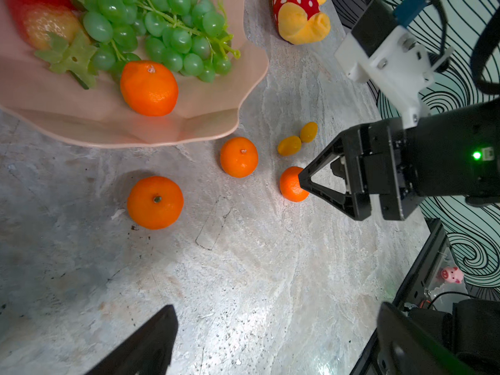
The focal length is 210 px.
1. Someone named the side of the strawberry at (40,17) that the tangerine at (154,202) is on and got it right. Which side did they name, left or right?
right
2. If image x increased to the left instead, would the x of the tangerine at (154,202) minus the x of the strawberry at (40,17) be negative or positive?
negative
3. Would the salmon-pink fruit bowl at (83,117) get closer to the centre if the camera's view shifted right?
no
